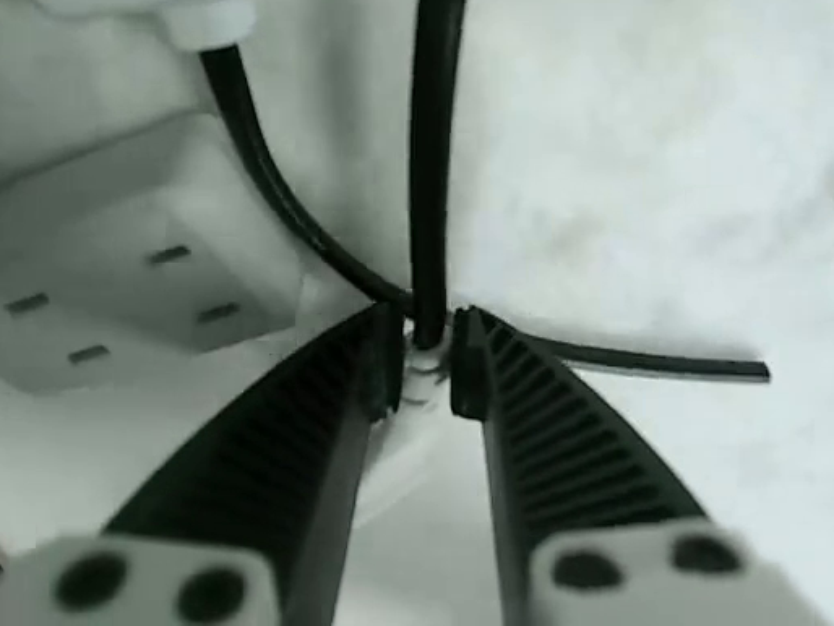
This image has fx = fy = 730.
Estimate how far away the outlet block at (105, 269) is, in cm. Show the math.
Actual size ≈ 3.3 cm
Edges: (63, 162), (146, 375)
Size in the image = sqrt((146 - 63)^2 + (375 - 162)^2) = 229 px
Distance = focal length * actual size / size in the image = 730 * 3.3 / 229 = 10.5 cm
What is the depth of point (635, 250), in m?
0.12
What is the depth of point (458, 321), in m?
0.13
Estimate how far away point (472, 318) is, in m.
0.12
